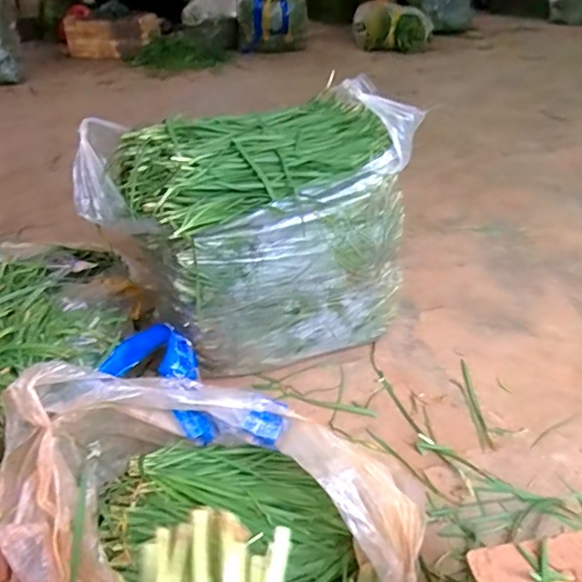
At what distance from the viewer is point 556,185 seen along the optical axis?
1.776 meters

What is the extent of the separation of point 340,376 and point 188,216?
0.533m

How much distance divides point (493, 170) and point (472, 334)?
923 mm

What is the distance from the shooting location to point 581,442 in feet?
3.186

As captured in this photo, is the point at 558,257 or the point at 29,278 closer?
the point at 29,278

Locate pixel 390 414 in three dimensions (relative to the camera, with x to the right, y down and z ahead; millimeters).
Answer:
(200, 248, 1041)

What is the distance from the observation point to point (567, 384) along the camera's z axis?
3.550 feet

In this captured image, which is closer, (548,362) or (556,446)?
(556,446)

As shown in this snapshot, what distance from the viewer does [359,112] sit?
3.205 ft

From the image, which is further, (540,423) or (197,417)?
(540,423)

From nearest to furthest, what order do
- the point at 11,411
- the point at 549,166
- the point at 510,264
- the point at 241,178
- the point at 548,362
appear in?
the point at 11,411 < the point at 241,178 < the point at 548,362 < the point at 510,264 < the point at 549,166

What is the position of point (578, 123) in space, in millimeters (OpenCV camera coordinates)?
(1162, -676, 2095)

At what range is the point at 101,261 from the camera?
1101 millimetres

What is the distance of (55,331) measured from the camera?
919mm

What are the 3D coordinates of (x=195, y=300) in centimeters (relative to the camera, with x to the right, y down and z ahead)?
(-16.5, 1.6, 89.9)

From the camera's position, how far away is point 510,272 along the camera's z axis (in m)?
1.419

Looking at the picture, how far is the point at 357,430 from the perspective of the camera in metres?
1.017

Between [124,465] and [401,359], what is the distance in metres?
0.624

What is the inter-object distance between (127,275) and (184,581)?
897 mm

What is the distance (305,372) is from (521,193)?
1.103 meters

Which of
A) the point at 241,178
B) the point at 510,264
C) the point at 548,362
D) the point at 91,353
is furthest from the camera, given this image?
the point at 510,264

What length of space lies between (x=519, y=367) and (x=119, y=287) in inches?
34.72

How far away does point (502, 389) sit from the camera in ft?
3.581
